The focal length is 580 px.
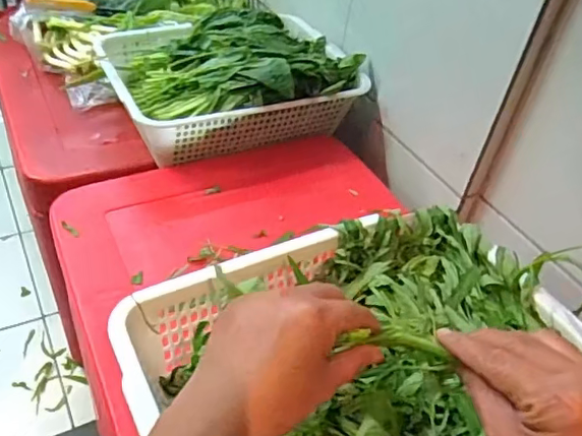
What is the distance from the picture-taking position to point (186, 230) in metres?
0.779

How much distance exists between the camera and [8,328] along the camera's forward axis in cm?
134.0

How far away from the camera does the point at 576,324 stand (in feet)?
1.904

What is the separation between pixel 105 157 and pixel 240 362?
0.677m

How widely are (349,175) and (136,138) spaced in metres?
0.368

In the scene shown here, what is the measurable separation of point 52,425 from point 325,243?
871 millimetres

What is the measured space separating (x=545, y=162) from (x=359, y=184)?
0.253 metres

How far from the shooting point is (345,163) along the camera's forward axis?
0.914m

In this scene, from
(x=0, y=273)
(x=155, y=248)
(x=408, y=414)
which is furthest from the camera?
(x=0, y=273)

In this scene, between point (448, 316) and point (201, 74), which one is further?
point (201, 74)

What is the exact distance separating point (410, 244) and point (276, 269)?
0.164 m

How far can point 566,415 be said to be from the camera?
0.327 meters

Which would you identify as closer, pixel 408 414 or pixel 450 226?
pixel 408 414

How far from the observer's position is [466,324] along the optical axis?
0.568 meters

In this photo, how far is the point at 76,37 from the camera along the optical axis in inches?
44.24

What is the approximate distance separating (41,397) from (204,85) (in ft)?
2.622

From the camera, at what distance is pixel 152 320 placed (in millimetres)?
556

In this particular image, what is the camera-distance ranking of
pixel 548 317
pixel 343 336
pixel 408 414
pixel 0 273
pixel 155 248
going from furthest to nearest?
pixel 0 273 > pixel 155 248 > pixel 548 317 > pixel 408 414 > pixel 343 336

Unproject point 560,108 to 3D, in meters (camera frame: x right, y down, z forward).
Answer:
(0.322, -0.132, 0.720)

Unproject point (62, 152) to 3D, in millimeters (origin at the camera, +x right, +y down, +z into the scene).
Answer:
(-378, -108, 932)

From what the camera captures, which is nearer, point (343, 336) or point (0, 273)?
point (343, 336)

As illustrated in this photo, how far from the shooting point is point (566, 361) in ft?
1.166

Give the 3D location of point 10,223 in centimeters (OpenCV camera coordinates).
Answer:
(-81.3, 1.5, 162.0)
